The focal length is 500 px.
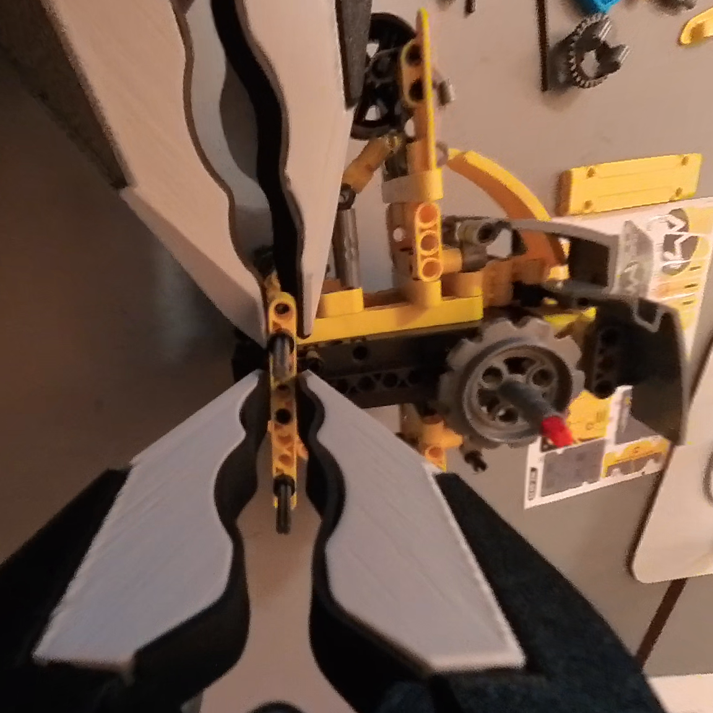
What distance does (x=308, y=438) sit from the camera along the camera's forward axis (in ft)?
0.401

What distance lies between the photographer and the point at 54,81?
105mm

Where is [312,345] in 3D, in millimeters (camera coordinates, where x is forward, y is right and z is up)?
(167, -16, 2)

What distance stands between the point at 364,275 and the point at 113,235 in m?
0.123

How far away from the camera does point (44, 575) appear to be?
0.211ft

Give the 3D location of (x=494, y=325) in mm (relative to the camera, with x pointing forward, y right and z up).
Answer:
(150, 37, 7)

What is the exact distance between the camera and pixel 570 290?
0.558 ft

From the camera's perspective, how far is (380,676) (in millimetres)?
65

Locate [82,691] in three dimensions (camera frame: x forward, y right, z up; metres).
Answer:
(0.051, -0.033, -0.040)

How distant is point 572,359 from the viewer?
16.1 cm

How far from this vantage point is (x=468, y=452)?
196 millimetres

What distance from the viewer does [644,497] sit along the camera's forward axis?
1.351ft

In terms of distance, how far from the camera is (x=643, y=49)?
1.018 ft
